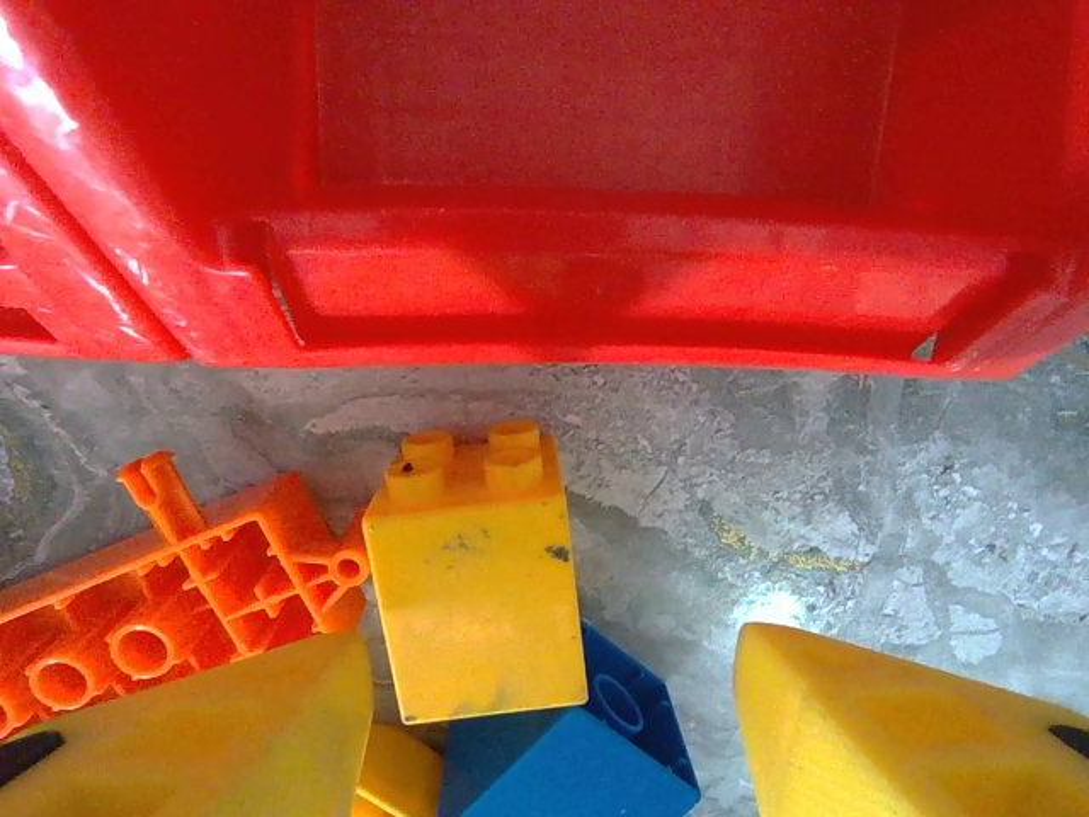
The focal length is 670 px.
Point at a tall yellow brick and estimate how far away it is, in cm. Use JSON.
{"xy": [477, 581], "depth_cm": 10.5}
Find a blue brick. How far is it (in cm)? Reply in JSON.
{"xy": [562, 749], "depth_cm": 11.4}
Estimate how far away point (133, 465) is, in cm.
11.0
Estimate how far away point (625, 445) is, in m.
0.13
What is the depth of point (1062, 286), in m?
0.08
